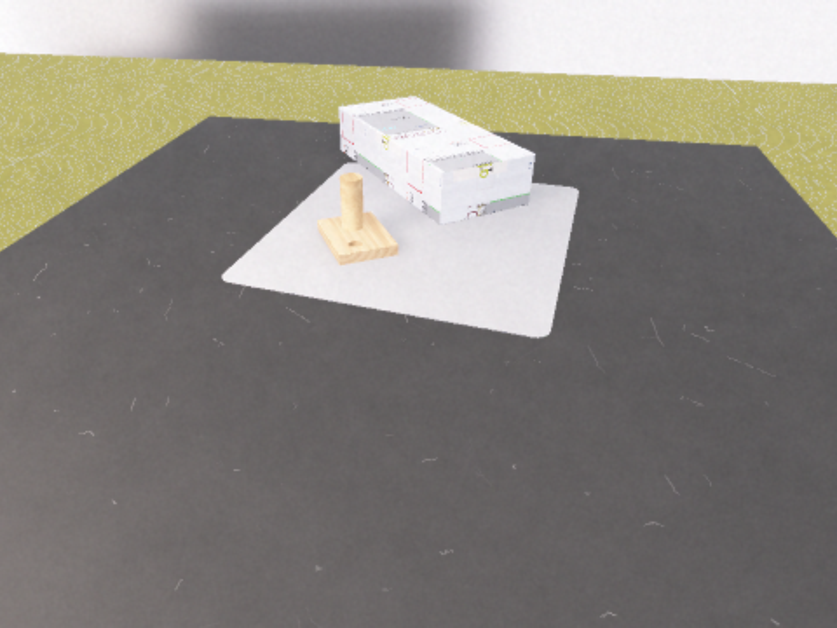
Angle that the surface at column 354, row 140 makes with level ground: 90°
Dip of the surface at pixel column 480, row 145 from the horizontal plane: 0°
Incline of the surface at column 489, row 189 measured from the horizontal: 90°
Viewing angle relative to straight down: 56°
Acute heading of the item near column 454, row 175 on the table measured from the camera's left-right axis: 61°
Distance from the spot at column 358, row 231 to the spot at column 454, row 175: 10.9 cm
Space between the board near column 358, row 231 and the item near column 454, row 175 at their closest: 5.7 cm
